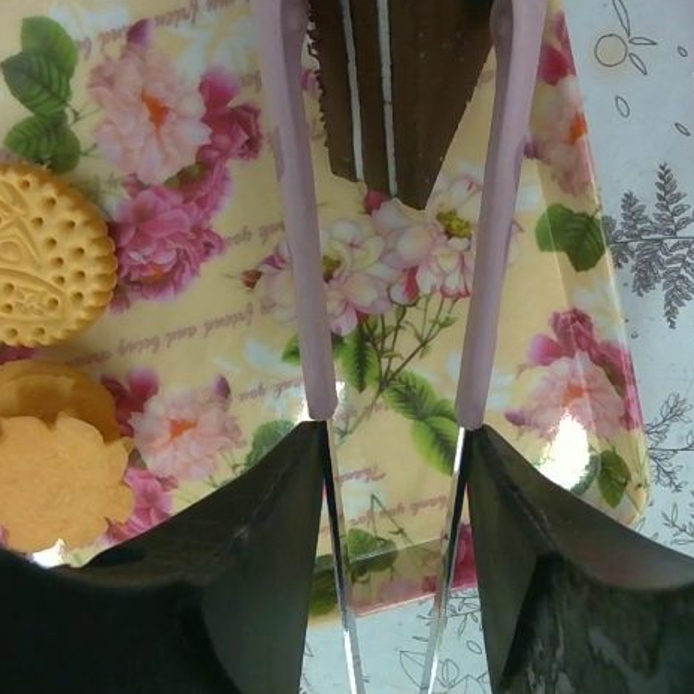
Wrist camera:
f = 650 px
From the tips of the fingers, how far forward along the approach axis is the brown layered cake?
0.03m
